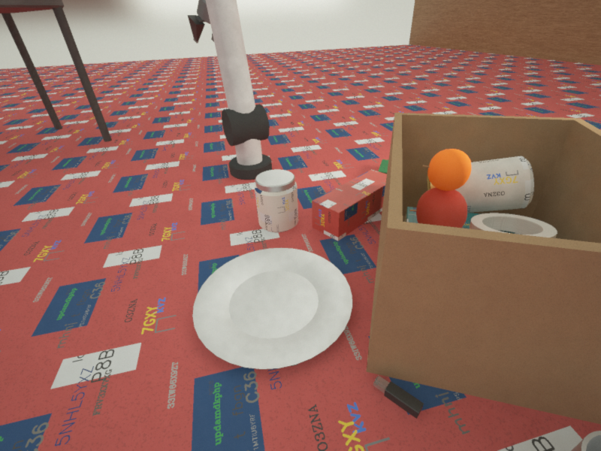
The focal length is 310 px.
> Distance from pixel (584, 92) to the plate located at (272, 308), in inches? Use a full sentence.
distance from the plate located at (272, 308) to pixel (584, 92) is roughly 83.5 in
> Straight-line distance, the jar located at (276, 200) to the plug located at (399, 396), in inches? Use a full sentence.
Between the jar located at (276, 200) and the plug located at (399, 396), the distance is 15.2 in.
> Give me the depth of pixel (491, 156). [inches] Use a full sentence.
Seen from the camera, pixel (491, 156) lies at a depth of 22.7 in.
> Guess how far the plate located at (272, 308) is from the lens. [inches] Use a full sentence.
Along the camera's viewing axis, the plate located at (272, 308) is 18.9 in out.
